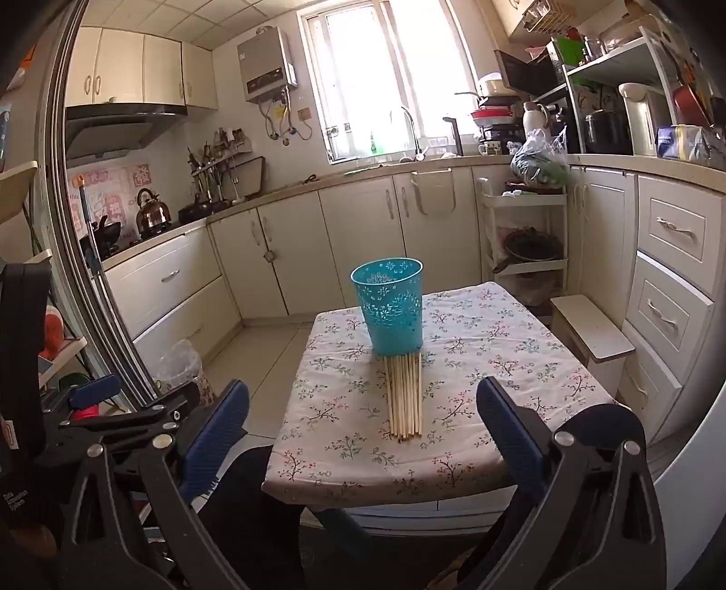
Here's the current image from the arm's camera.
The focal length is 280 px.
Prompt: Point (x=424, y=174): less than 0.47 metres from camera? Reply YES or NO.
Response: NO

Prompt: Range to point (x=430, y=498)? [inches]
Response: 10.9 inches

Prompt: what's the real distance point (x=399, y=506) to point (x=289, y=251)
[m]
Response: 1.280 metres

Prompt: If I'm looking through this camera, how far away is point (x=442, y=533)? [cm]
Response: 49.8 centimetres

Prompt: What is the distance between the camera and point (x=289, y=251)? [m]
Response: 1.447 metres

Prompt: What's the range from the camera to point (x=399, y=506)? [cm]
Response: 60.0 centimetres

